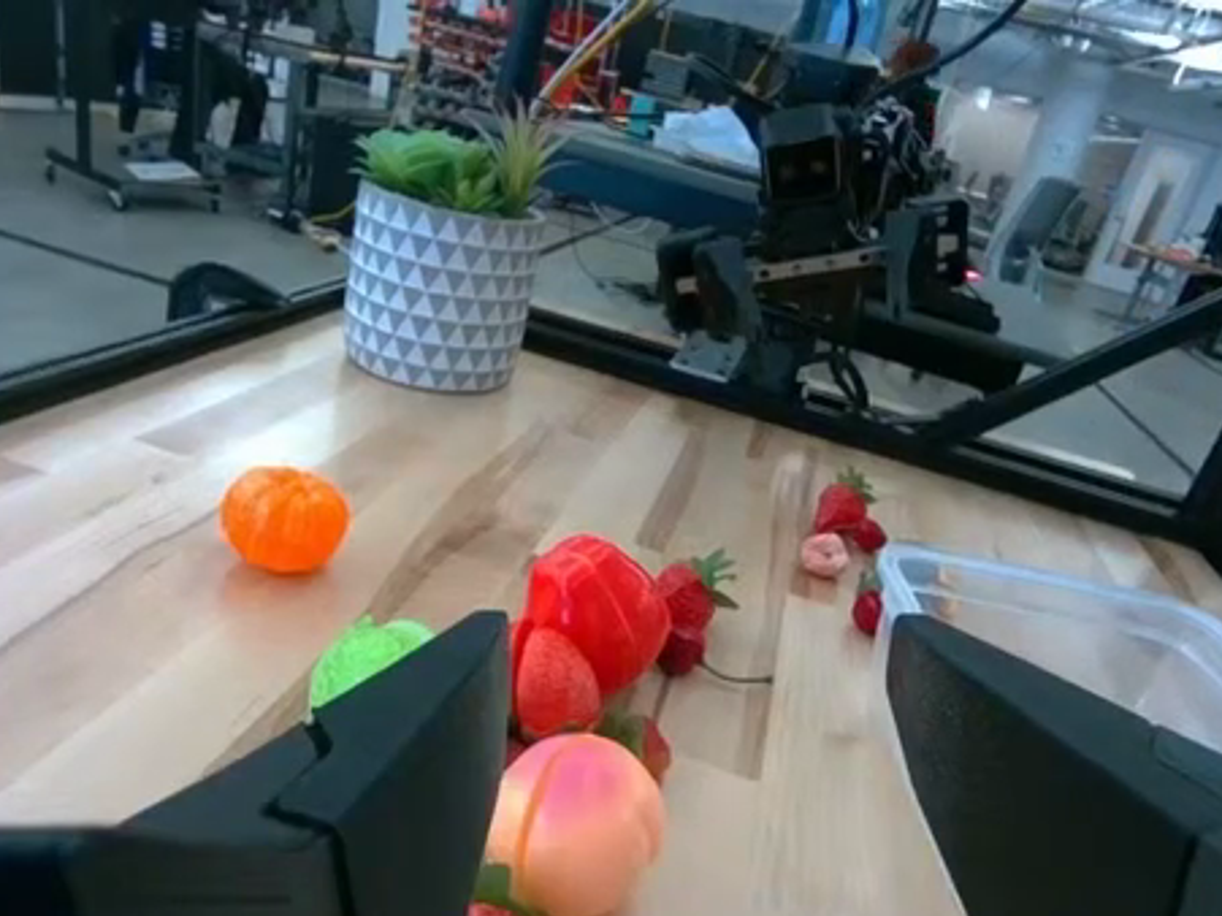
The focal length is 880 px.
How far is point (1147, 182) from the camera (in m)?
3.758
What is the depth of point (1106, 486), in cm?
74.9
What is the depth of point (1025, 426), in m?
0.826
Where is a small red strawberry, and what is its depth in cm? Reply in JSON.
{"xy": [689, 654], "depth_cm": 39.1}
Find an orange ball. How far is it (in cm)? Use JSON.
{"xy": [280, 513], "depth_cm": 37.1}
